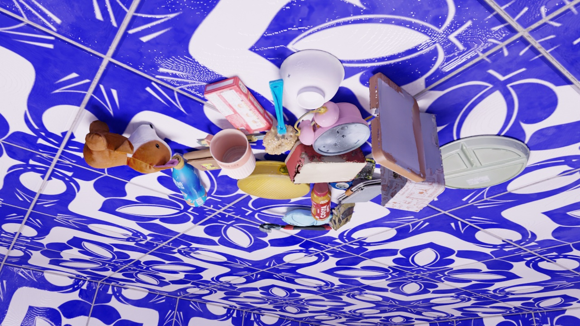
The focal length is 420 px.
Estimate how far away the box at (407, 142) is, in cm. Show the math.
Edges: (382, 73), (403, 209)
Real span ≈ 26.3 cm
Span in the image = √((403 − 382)² + (209 − 73)²) = 138 px
Depth = focal length × real span / span in the image = 420 × 26.3 / 138 = 80.0 cm
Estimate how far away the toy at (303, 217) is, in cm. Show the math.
Edges: (282, 217), (331, 217)
Real span ≈ 15.5 cm
Span in the image = 331 − 282 = 49 px
Depth = focal length × real span / span in the image = 420 × 15.5 / 49 = 132.9 cm
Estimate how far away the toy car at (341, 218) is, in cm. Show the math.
Edges: (344, 203), (336, 230)
Real span ≈ 8.2 cm
Span in the image = √((344 − 336)² + (230 − 203)²) = 28 px
Depth = focal length × real span / span in the image = 420 × 8.2 / 28 = 123.0 cm
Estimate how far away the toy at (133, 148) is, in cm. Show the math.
Edges: (82, 151), (181, 158)
Real span ≈ 22.4 cm
Span in the image = √((181 − 82)² + (158 − 151)²) = 99 px
Depth = focal length × real span / span in the image = 420 × 22.4 / 99 = 95.0 cm
